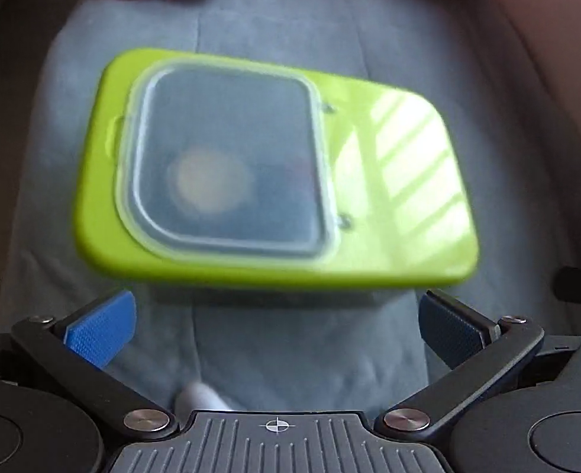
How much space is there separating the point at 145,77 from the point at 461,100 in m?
0.552

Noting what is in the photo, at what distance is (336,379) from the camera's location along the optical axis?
480mm

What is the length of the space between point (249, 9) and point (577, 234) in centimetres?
68.0

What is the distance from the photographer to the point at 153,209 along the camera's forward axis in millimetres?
333

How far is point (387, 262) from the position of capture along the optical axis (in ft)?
1.243

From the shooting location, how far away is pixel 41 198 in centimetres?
45.3

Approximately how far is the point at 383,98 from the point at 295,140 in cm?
13.3

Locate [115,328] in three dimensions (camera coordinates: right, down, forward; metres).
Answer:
(-0.050, 0.027, 0.118)

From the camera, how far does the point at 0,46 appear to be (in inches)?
34.81

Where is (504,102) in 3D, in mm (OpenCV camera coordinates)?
(408, -243, 736)

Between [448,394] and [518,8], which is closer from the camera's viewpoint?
[448,394]

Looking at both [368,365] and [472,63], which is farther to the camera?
[472,63]

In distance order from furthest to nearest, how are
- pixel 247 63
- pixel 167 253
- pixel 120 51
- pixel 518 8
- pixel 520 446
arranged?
pixel 518 8 → pixel 120 51 → pixel 247 63 → pixel 167 253 → pixel 520 446

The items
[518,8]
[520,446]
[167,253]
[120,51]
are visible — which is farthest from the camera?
[518,8]

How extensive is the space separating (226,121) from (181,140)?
0.048 meters

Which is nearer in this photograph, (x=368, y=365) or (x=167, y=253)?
(x=167, y=253)

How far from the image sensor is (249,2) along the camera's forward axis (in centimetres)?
69.1

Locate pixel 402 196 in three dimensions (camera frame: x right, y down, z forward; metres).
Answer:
(0.107, -0.037, 0.413)

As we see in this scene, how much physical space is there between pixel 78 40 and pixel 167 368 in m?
0.485

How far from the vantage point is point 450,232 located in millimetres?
415

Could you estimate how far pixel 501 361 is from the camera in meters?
0.082

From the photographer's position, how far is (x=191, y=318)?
0.463 m

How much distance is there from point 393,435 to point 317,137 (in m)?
0.367
